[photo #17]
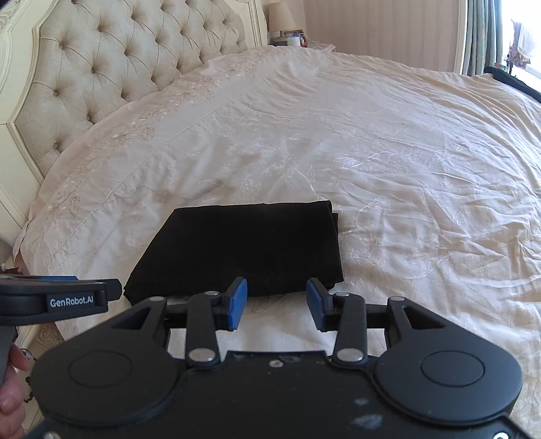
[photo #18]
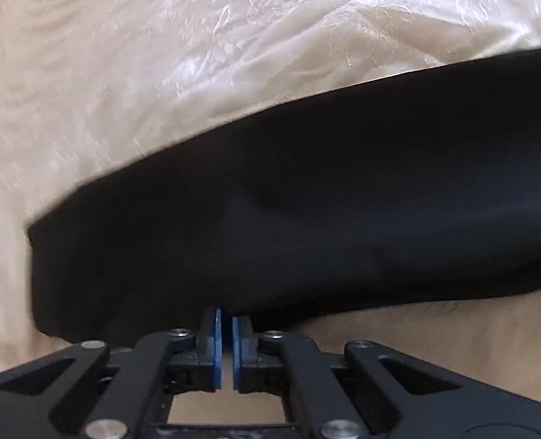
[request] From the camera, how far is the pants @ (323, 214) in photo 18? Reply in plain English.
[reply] Somewhere near 0.200 metres.
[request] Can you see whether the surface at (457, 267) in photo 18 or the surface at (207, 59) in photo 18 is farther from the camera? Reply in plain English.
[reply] The surface at (207, 59) in photo 18 is further.
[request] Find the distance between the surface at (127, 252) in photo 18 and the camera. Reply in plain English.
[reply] That's 0.267 metres.
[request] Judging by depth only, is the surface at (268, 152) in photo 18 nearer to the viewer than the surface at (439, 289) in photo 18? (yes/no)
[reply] No.
